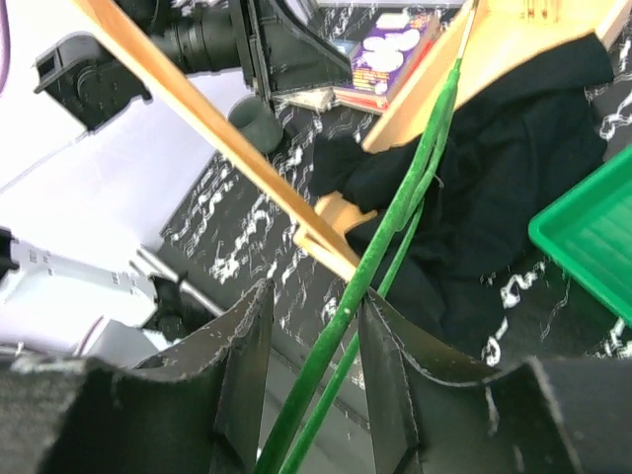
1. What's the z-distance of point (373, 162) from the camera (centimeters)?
roughly 60.1 cm
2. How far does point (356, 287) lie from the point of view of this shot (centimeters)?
roughly 13.0 cm
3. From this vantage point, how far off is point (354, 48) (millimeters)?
roughly 792 mm
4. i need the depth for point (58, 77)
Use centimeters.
roughly 33.1 cm
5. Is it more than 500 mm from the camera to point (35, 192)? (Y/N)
Y
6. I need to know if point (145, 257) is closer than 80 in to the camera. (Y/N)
Y
